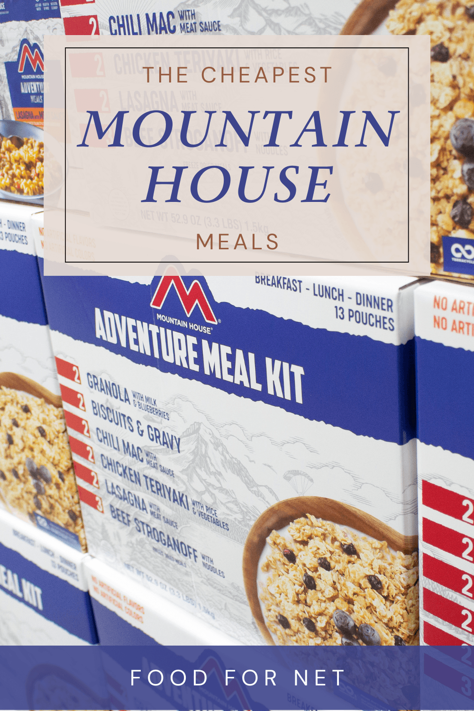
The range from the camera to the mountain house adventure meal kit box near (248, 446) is 0.74 meters.
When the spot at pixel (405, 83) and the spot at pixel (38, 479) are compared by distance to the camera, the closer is the spot at pixel (405, 83).
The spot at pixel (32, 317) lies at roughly 0.89 meters from the camera.
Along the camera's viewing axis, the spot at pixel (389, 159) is 0.61 meters out.
